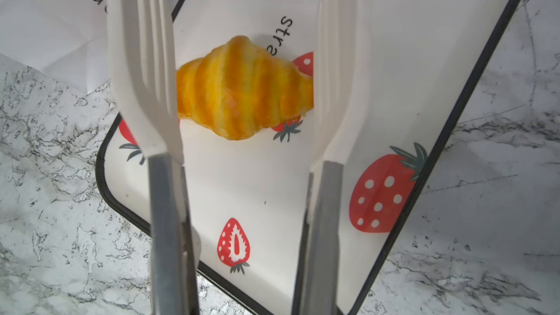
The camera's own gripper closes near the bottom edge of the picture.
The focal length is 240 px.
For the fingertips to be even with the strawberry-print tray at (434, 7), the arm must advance eighteen centimetres.
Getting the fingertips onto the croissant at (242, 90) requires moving one centimetre to the left, five centimetres up and thirteen centimetres forward.
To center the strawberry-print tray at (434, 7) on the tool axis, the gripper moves sixteen centimetres to the right and eleven centimetres up.
